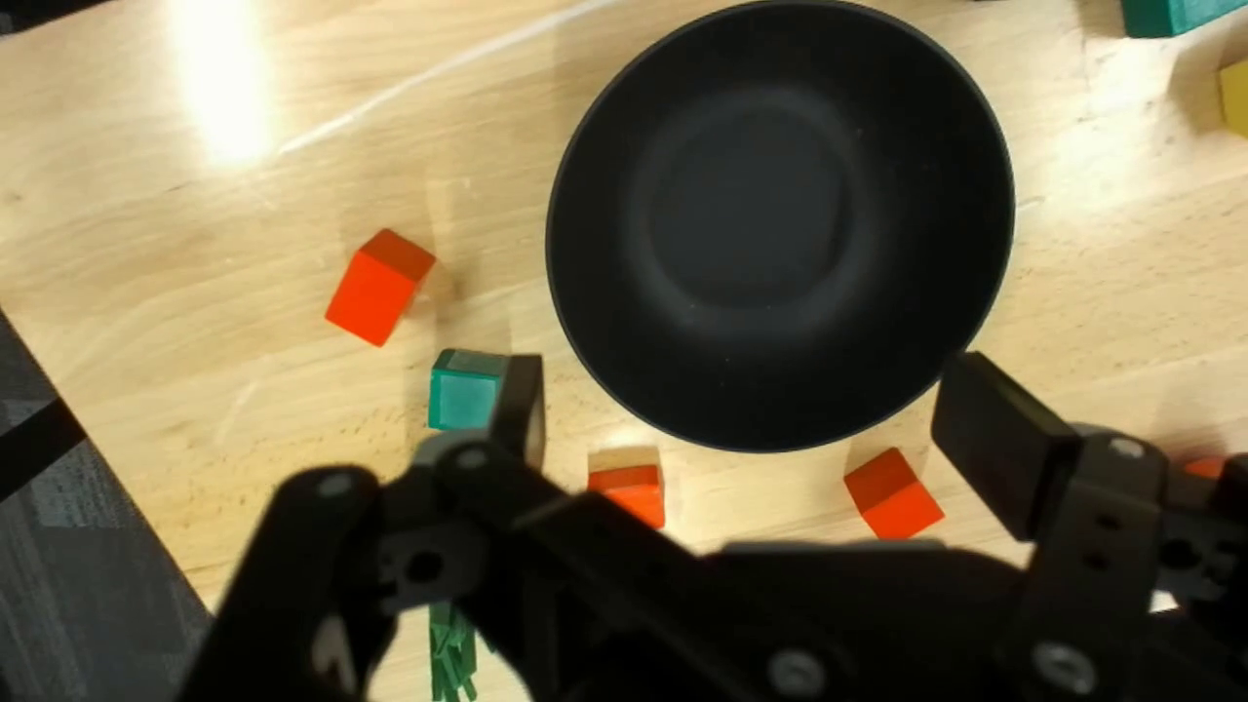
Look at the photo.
- the red block at (392, 264) real width: 1.1 in.
- straight-line distance the black bowl at (782, 220) to the green block at (465, 378): 6.3 in.
- the black bowl z distance from camera: 12.5 in.
- the red block at (392, 264) length estimate: 1.8 in.
